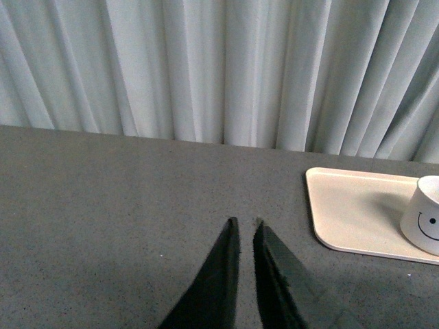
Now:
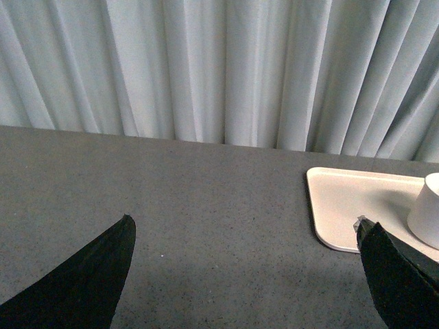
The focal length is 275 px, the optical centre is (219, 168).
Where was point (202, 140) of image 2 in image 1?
[201, 140]
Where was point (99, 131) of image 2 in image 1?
[99, 131]
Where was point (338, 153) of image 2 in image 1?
[337, 154]
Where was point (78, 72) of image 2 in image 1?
[78, 72]
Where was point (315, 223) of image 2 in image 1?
[314, 223]
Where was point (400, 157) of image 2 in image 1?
[399, 158]
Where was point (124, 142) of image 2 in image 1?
[123, 142]
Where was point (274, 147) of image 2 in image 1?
[273, 147]
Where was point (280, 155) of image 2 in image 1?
[279, 155]
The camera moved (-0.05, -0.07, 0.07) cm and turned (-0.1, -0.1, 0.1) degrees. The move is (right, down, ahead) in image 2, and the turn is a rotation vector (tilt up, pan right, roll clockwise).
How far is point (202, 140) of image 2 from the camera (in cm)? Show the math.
In image 1: (201, 140)
Lens distortion: small
Corrected for the turn = (201, 140) rotated by (0.1, 0.1, -0.1) degrees = (201, 140)
Parallax in x = 201 - 202 = -1 px, too small to triangulate
Depth by eye: about 72.0 cm
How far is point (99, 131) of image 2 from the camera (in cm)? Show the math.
In image 1: (99, 131)
Lens distortion: small
Corrected for the turn = (99, 131) rotated by (0.1, 0.1, -0.1) degrees = (99, 131)
Parallax in x = 99 - 99 = 0 px, too small to triangulate
Depth by eye: about 74.4 cm
